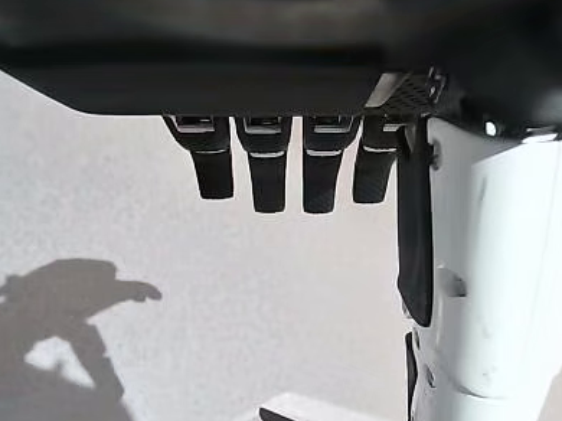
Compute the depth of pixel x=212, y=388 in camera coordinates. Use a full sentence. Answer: The z-distance from the camera to pixel x=212, y=388 is 60.0cm.
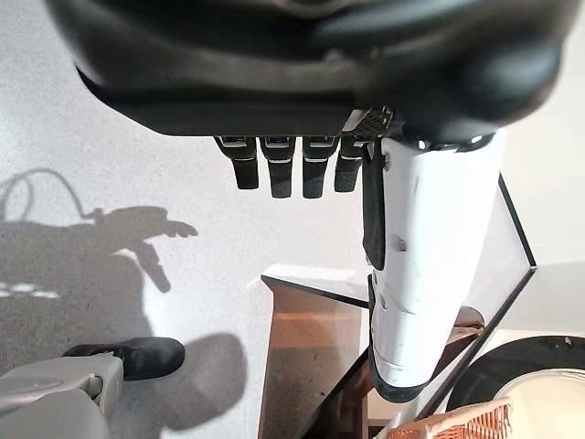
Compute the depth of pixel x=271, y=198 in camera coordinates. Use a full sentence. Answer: The z-distance from the camera to pixel x=271, y=198 is 77.5cm.
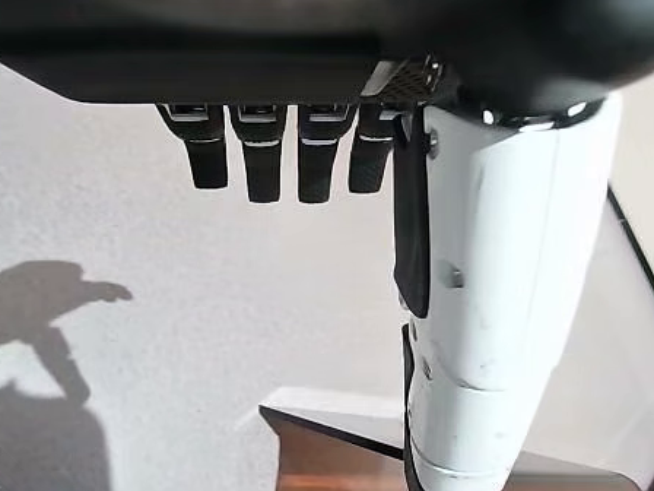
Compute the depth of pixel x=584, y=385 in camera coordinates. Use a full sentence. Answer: The z-distance from the camera to pixel x=584, y=385 is 128.3cm.
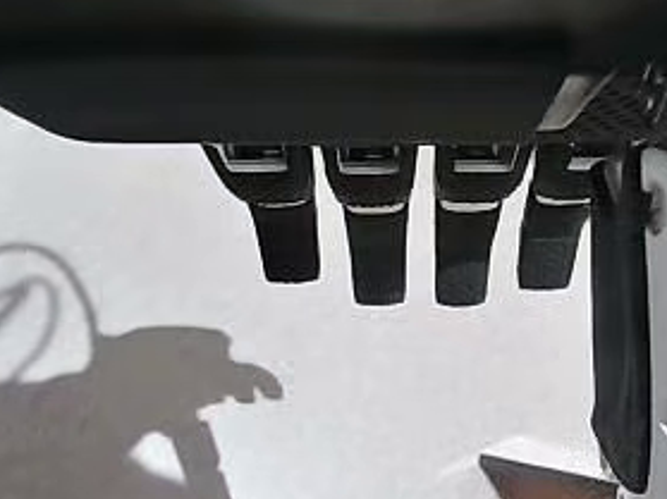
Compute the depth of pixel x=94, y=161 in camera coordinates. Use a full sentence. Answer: The z-distance from the camera to pixel x=94, y=161 is 64.9cm.
